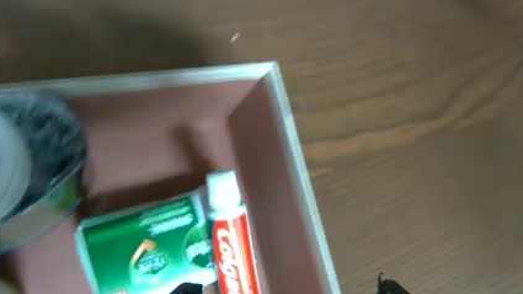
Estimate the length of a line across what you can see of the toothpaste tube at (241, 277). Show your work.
Actual size ~ 2.2 cm
Opposite edges: (218, 281), (257, 275)
Size in pixels = sqrt((257 - 218)**2 + (281 - 275)**2) = 39 px
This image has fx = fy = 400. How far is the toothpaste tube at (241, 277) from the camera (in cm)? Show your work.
Depth = focal length * actual size / size in pixels = 400 * 2.2 / 39 = 22.6 cm
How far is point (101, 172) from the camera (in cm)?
24.2
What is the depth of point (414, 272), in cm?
31.8
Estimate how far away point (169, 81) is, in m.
0.181
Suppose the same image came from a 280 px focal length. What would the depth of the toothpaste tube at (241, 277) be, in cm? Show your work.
Depth = focal length * actual size / size in pixels = 280 * 2.2 / 39 = 15.8 cm
